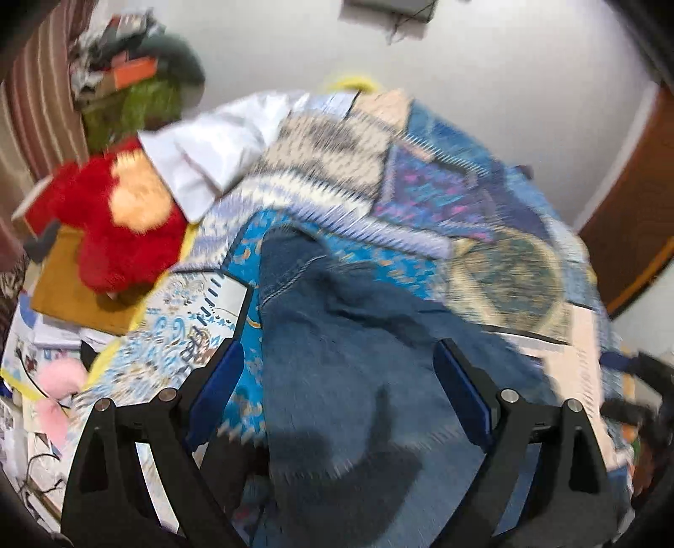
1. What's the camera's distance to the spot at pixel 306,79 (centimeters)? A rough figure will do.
108
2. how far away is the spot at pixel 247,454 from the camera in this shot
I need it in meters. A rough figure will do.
0.15
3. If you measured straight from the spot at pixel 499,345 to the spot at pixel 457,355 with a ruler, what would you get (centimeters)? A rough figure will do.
15
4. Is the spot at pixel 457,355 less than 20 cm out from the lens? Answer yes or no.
Yes.
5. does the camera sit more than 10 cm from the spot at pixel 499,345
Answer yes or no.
Yes.
